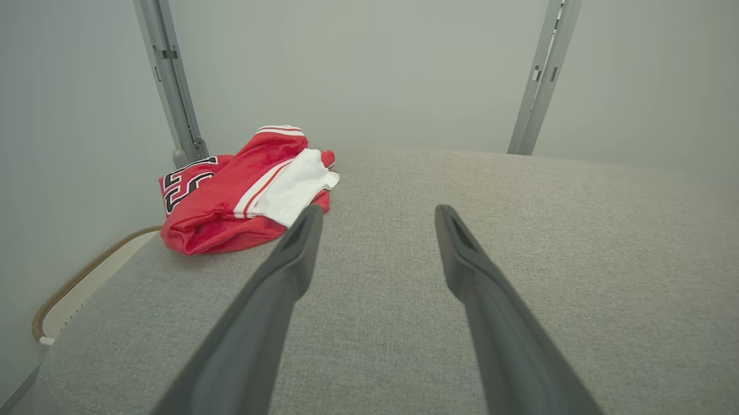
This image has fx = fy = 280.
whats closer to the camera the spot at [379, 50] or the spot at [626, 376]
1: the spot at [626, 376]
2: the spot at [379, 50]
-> 1
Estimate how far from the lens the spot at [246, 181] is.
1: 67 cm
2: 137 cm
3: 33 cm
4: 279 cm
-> 3
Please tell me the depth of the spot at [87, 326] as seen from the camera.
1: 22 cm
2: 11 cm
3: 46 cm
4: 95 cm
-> 1
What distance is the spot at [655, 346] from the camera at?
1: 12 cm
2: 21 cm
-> 2
